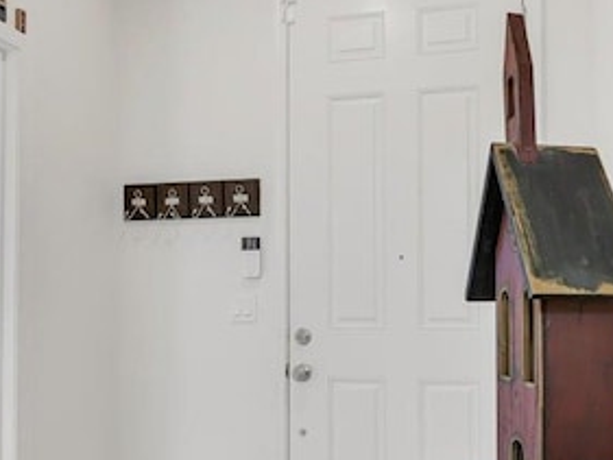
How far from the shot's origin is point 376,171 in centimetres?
276

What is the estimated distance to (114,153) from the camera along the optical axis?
3.05m

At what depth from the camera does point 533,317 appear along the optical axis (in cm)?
107

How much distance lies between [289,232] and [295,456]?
0.87 metres

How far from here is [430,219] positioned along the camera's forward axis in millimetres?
2678

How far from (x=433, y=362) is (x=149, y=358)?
115 centimetres

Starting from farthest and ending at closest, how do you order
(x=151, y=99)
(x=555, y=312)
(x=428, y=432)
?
(x=151, y=99)
(x=428, y=432)
(x=555, y=312)

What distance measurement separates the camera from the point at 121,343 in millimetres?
2967

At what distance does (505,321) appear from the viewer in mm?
1259

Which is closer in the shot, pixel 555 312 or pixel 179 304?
pixel 555 312

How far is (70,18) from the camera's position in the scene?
2.85m

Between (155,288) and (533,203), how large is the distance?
6.87ft

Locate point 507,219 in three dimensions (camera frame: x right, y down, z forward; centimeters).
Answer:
(32, -1, 116)

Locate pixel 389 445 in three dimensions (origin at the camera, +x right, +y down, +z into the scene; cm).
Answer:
(31, 81, 262)

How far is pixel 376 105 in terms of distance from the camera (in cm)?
280

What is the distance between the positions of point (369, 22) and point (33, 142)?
1.31 m

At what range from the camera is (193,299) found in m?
2.89

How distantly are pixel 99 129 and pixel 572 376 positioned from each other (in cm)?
236

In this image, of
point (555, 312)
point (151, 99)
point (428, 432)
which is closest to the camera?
point (555, 312)

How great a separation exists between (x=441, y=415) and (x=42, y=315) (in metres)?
1.48

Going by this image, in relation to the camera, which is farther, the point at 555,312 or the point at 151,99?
the point at 151,99

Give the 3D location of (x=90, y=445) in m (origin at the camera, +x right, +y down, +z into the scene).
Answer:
(-0.84, 0.84, 2.75)
